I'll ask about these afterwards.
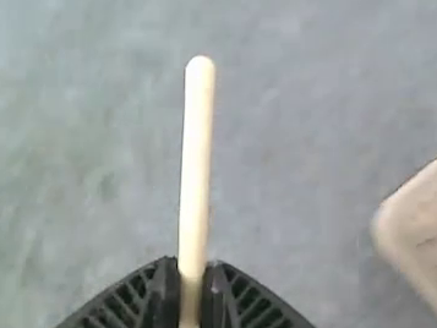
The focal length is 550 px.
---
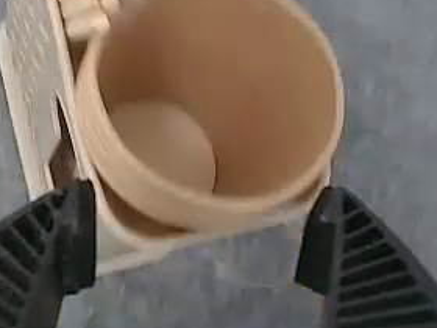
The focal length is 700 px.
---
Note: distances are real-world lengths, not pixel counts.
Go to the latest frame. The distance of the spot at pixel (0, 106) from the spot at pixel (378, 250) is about 0.281 m.
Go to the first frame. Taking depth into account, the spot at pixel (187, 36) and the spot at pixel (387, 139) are 0.134 m apart.
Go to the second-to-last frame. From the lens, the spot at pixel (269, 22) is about 0.345 m away.
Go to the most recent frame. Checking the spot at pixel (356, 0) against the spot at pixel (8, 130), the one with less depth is the spot at pixel (8, 130).
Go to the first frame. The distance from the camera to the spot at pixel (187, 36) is 0.340 m.
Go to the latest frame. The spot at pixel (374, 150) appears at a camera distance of 0.428 m.
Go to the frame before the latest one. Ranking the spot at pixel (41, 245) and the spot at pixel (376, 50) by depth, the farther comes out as the spot at pixel (376, 50).
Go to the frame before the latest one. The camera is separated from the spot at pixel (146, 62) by 0.333 m.
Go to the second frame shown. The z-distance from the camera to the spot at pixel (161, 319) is 0.360 m.
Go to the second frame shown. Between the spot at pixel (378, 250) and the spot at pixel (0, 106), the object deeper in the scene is the spot at pixel (0, 106).
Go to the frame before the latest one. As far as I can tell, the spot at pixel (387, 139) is 0.319 m from the camera.
